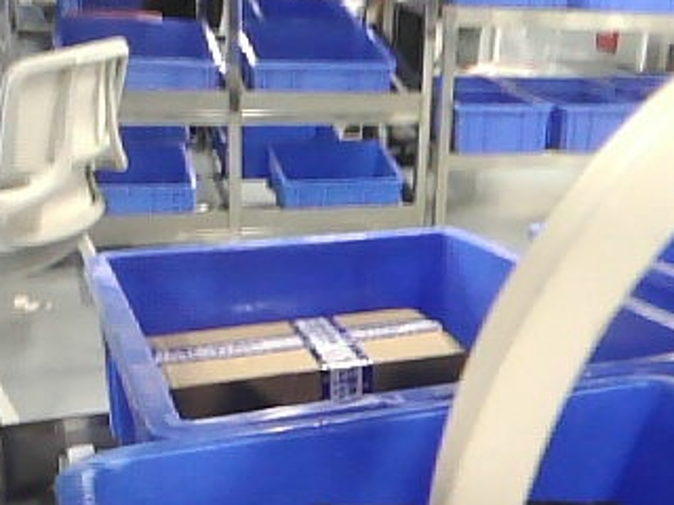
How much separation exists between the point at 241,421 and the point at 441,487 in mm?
426

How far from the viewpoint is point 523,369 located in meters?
0.097

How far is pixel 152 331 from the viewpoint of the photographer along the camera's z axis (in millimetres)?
951

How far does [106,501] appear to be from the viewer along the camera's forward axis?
47.8 cm

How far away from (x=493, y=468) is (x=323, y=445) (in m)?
0.420

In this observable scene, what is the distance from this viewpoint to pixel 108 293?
80.1 centimetres

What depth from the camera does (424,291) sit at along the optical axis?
1016 mm

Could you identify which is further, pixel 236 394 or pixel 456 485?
pixel 236 394

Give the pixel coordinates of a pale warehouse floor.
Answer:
(34, 335)

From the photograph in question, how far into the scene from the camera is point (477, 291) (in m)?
0.943

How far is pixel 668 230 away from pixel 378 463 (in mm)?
442

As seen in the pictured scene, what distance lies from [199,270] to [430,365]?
0.759ft

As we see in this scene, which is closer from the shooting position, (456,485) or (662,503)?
(456,485)

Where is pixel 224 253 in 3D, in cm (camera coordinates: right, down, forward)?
(-10.1, 0.1, 95.4)

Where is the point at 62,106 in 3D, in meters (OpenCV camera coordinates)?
(-0.547, -0.294, 2.176)

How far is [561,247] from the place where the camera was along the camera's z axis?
0.315 ft

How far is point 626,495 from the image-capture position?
57.2 centimetres
